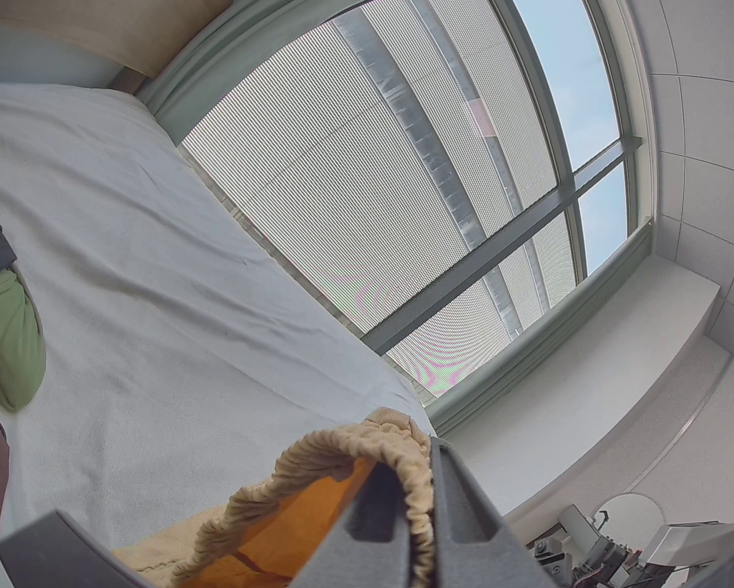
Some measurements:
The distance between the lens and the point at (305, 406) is 0.6 meters.
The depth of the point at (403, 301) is 1.5 meters.
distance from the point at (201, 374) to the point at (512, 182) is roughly 1.7 meters
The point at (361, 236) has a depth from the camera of 1.3 meters.
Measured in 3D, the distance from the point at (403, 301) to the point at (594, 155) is 1.8 meters.
